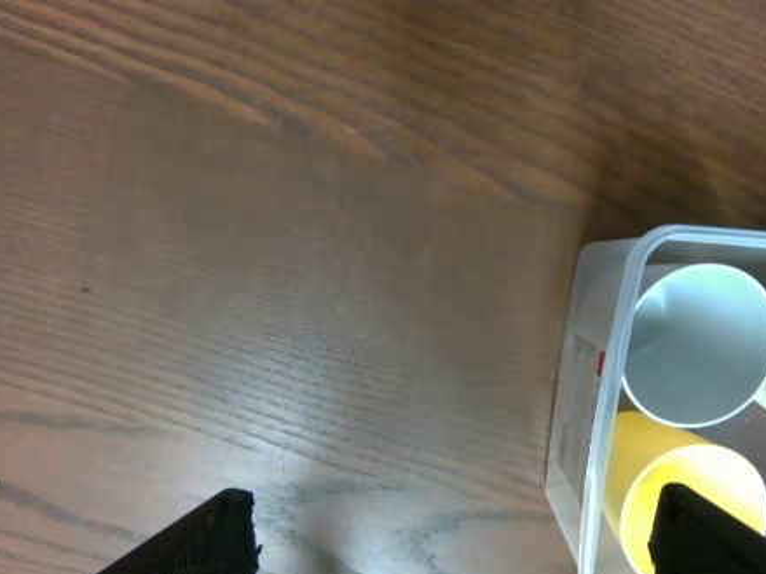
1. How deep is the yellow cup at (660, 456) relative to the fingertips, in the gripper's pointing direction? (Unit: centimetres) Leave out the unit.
13.9
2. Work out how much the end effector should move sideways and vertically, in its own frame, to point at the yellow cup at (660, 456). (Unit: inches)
4.0 right; 4.1 down
